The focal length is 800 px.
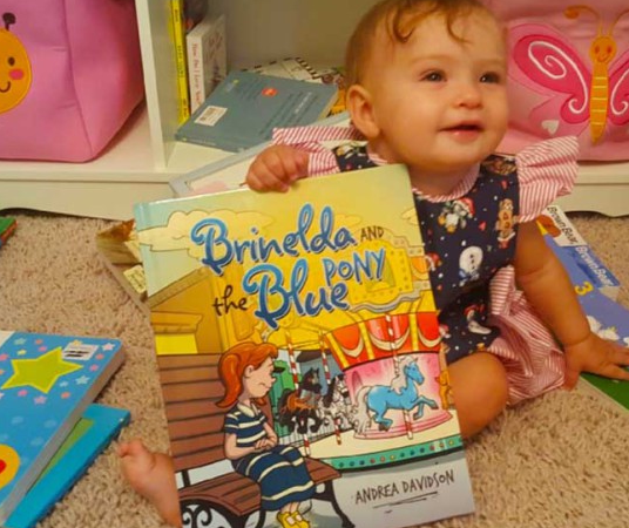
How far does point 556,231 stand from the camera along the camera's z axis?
1.05 m

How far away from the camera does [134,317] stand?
0.96 meters

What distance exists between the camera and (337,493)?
26.3 inches

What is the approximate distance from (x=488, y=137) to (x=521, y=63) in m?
0.39

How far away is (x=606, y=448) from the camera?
77cm

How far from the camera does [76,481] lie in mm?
739

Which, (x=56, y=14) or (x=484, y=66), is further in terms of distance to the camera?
(x=56, y=14)

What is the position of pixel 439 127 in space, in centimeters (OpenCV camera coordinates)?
(11, -12, 71)

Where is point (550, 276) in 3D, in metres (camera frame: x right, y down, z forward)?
(0.24, 0.01, 0.81)

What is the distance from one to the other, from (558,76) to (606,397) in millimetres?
455

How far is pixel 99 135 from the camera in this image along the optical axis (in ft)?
3.65

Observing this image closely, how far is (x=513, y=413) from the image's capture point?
814mm

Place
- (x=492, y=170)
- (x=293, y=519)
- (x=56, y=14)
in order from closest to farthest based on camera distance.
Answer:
1. (x=293, y=519)
2. (x=492, y=170)
3. (x=56, y=14)

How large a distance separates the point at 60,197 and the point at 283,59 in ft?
1.61

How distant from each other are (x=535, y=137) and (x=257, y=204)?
0.55m

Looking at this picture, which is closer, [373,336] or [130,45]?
[373,336]

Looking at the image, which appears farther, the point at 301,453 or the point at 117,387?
the point at 117,387

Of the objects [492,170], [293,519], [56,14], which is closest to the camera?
[293,519]

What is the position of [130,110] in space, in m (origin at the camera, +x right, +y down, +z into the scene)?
(-0.28, -0.23, 1.22)

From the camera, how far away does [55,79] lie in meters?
1.05

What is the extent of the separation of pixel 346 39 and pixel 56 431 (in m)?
0.92

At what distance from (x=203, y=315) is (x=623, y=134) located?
2.30ft

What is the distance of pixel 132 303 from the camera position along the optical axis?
0.98 meters
